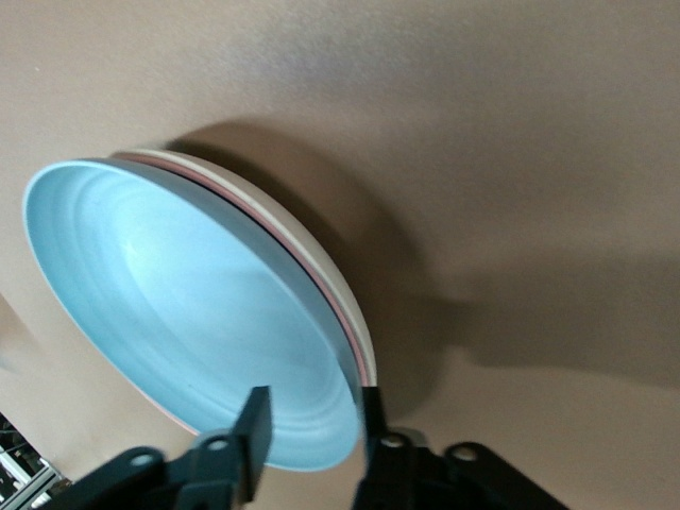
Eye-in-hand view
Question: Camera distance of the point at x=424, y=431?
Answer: 22.2cm

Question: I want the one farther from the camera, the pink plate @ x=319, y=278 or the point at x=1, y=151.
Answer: The point at x=1, y=151

